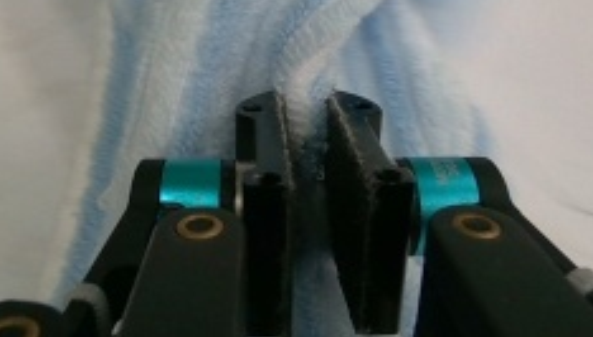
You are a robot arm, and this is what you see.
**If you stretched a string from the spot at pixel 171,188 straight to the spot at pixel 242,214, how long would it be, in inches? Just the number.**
0.5

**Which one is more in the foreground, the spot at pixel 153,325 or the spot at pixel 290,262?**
spot at pixel 153,325

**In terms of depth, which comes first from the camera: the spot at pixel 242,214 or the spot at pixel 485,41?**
spot at pixel 242,214

